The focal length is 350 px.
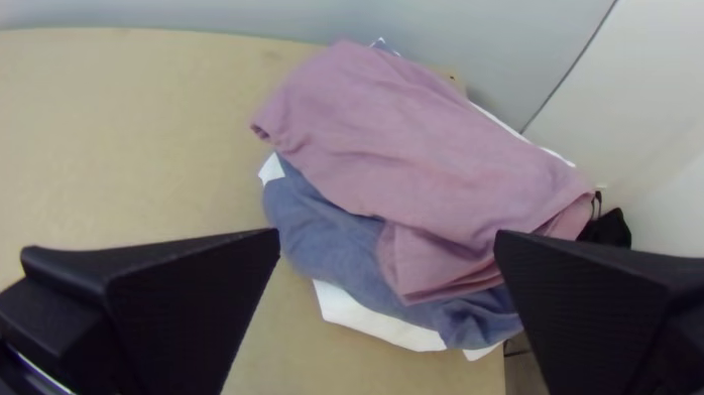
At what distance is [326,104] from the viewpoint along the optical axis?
0.30 meters

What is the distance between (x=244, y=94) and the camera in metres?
0.45

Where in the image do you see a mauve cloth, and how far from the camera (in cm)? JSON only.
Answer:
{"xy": [409, 136], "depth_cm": 25.7}

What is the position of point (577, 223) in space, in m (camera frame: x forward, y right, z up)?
(0.207, 0.157, -0.023)

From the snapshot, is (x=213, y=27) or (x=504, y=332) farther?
(x=213, y=27)

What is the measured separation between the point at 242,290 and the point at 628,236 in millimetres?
1763

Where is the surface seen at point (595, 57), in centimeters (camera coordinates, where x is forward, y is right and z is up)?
(56.4, 52.1, 28.7)

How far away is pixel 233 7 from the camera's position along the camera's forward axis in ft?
1.69

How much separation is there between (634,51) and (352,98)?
70.7cm

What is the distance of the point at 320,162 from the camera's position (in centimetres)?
29.9

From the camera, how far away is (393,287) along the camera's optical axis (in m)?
0.23

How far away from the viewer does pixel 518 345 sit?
115.0cm

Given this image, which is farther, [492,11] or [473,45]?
[473,45]

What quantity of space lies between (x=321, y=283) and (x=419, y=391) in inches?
5.93

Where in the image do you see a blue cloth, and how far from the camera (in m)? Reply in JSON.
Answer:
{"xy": [323, 221], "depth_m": 0.314}

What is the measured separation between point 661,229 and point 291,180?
5.408 ft

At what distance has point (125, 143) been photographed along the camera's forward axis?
15.02 inches

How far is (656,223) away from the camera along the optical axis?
113.5 cm

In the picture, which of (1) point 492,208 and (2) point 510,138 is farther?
(2) point 510,138
